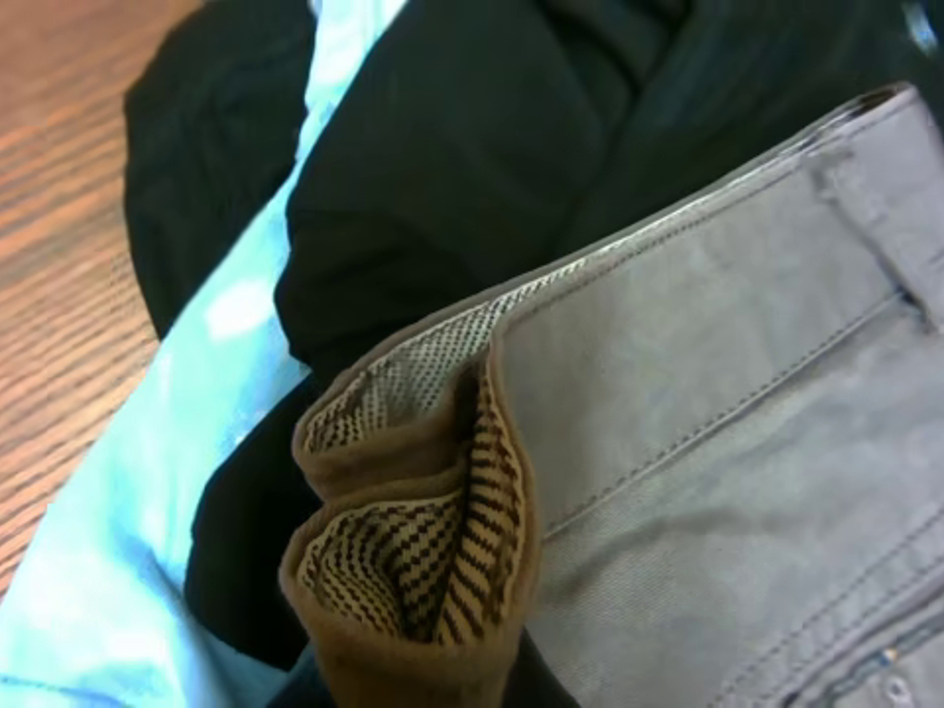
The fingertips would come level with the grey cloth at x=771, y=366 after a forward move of 7 cm.
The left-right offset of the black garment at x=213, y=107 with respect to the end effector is 5 cm to the left.
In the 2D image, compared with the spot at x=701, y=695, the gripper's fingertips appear higher.
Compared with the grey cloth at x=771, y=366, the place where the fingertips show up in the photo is lower.
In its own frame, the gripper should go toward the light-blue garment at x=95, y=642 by 7 cm to the left and 5 cm down.
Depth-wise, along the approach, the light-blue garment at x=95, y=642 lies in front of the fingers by 3 cm.
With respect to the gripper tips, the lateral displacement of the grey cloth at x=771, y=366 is 9 cm to the right.
